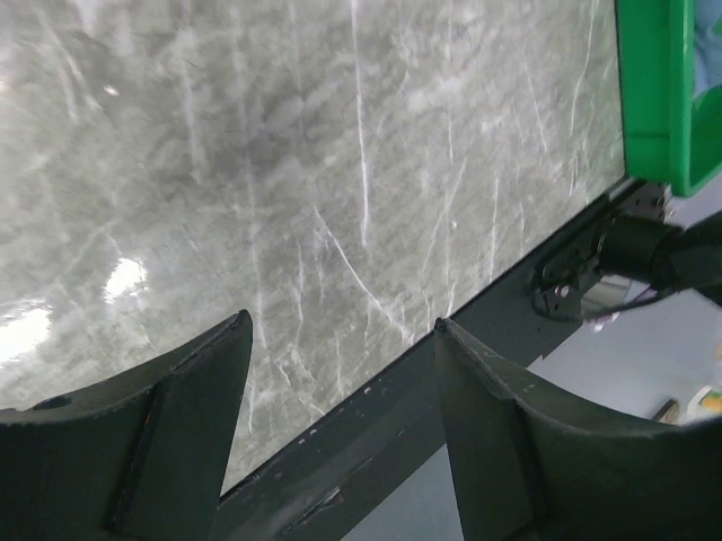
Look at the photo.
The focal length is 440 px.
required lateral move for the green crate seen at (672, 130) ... right
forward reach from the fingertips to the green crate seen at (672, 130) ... 25.9 cm
